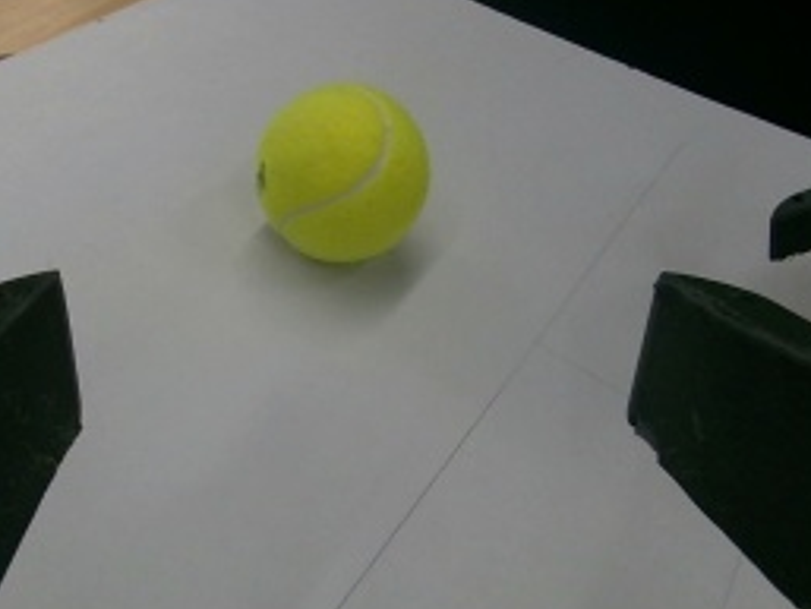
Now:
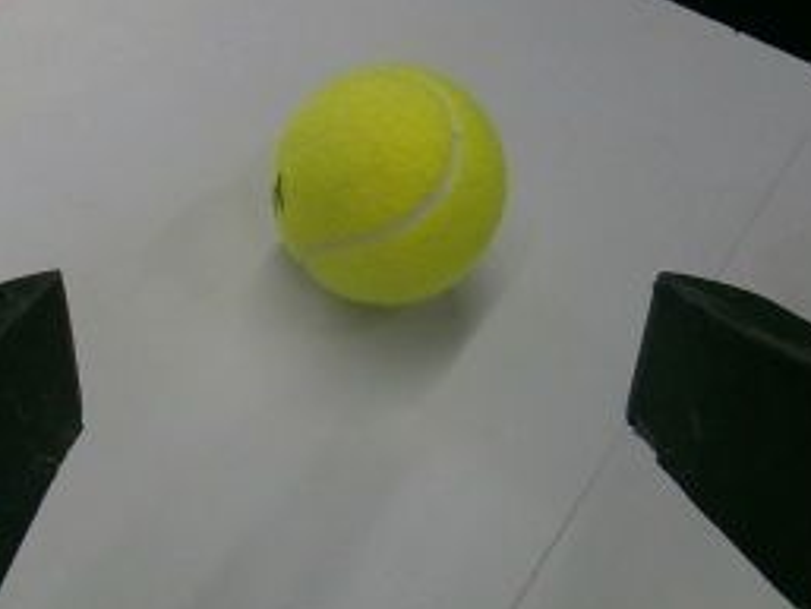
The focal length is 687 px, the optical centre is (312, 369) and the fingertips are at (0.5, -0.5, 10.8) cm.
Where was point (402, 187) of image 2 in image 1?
[350, 164]
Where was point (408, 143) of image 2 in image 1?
[352, 133]
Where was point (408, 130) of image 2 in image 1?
[352, 124]
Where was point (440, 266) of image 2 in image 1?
[383, 226]
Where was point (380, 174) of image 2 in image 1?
[333, 156]
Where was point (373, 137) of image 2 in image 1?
[328, 130]
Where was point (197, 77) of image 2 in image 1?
[194, 107]
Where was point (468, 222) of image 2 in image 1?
[400, 190]
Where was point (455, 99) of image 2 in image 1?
[387, 104]
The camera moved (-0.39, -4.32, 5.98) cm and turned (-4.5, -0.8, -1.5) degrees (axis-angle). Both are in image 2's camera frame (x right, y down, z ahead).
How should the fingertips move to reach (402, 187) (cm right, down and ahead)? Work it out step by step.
Match in image 1: (350, 164)
Lens distortion: small
Corrected for the turn = (350, 164) rotated by (4.5, 0.8, 1.5) degrees = (367, 105)
Parallax in y = 105 - 187 = -82 px
Pixels from centre = 105 - 369 = -264 px
Depth = (focal length * move down - pixels from centre * move ahead) / parallax = (687 * (-4.32) - (-264) * 5.98) / (-82) = (-2967.84 - (-1578.72)) / (-82) = -1389.12 / (-82) = 16.9 cm
Right of the camera = (x - centre x) * depth / focal length = (402 - 312) * 16.9 / 687 = 2.2 cm
Down from the camera = (y - centre y) * depth / focal length = (187 - 369) * 16.9 / 687 = -4.5 cm
Offset = (right, down, depth) - fingertips = (2.2, -4.5, 16.9) - (0.5, -0.5, 10.8) = (1.7, -4.0, 6.1) cm
Between the fingers? no
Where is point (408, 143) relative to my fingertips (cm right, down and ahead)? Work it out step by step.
Match in image 1: (352, 133)
Lens distortion: small
Corrected for the turn = (352, 133) rotated by (4.5, 0.8, 1.5) degrees = (370, 72)
Parallax in y = 72 - 143 = -71 px
Pixels from centre = 72 - 369 = -297 px
Depth = (focal length * move down - pixels from centre * move ahead) / parallax = (687 * (-4.32) - (-297) * 5.98) / (-71) = (-2967.84 - (-1776.06)) / (-71) = -1191.78 / (-71) = 16.8 cm
Right of the camera = (x - centre x) * depth / focal length = (408 - 312) * 16.8 / 687 = 2.3 cm
Down from the camera = (y - centre y) * depth / focal length = (143 - 369) * 16.8 / 687 = -5.5 cm
Offset = (right, down, depth) - fingertips = (2.3, -5.5, 16.8) - (0.5, -0.5, 10.8) = (1.8, -5.0, 6.0) cm
Between the fingers? no
